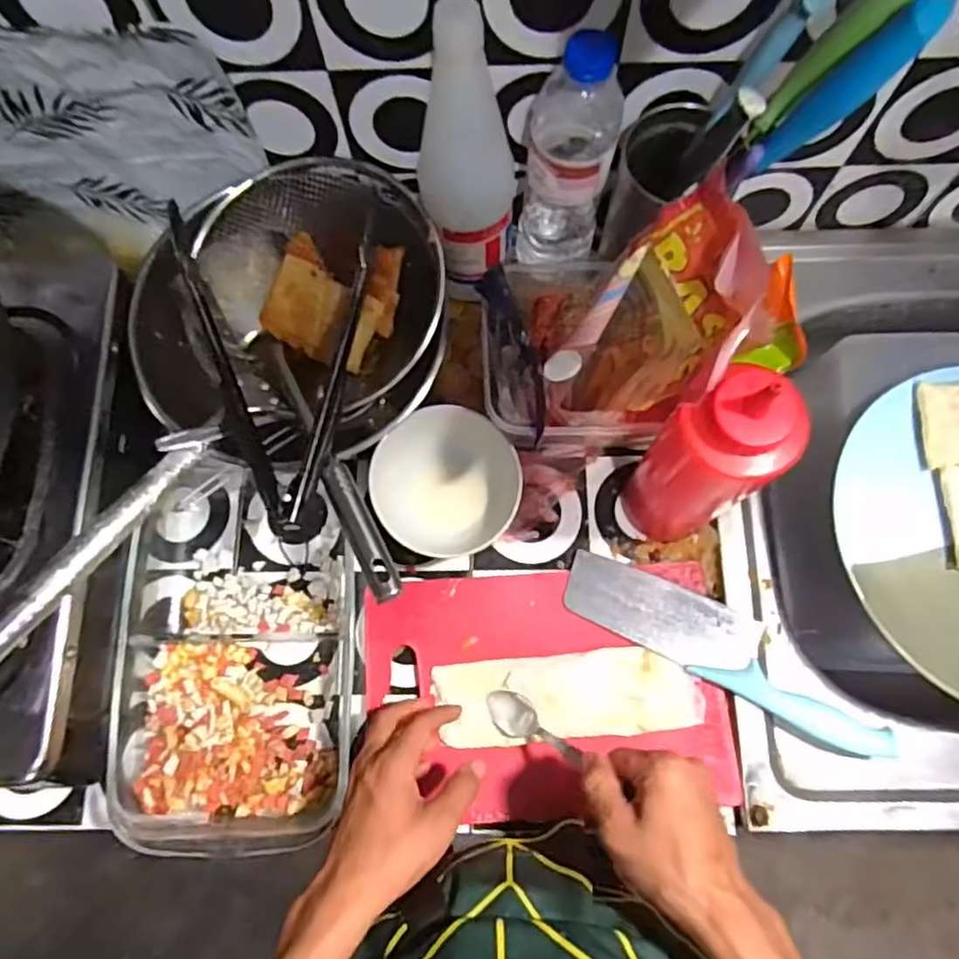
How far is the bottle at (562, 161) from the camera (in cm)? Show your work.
Edges: (591, 29), (544, 263)
True size: about 18.0 cm
Size in the image = sqrt((591 - 544)^2 + (263 - 29)^2) = 239 px
Focal length: about 650 px
Distance from the camera = focal length * true size / size in the image = 650 * 18.0 / 239 = 49.0 cm
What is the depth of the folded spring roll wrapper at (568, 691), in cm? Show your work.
Edges: (438, 701), (695, 680)
True size: about 20.2 cm
Size in the image = sqrt((695 - 438)^2 + (701 - 680)^2) = 258 px
Distance from the camera = focal length * true size / size in the image = 650 * 20.2 / 258 = 50.9 cm
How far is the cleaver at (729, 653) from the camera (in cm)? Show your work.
Edges: (571, 566), (897, 742)
True size: about 28.7 cm
Size in the image = sqrt((897 - 571)^2 + (742 - 566)^2) = 370 px
Distance from the camera = focal length * true size / size in the image = 650 * 28.7 / 370 = 50.4 cm
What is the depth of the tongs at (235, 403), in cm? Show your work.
Edges: (174, 202), (272, 529)
True size: about 25.7 cm
Size in the image = sqrt((272 - 174)^2 + (529 - 202)^2) = 341 px
Distance from the camera = focal length * true size / size in the image = 650 * 25.7 / 341 = 49.0 cm
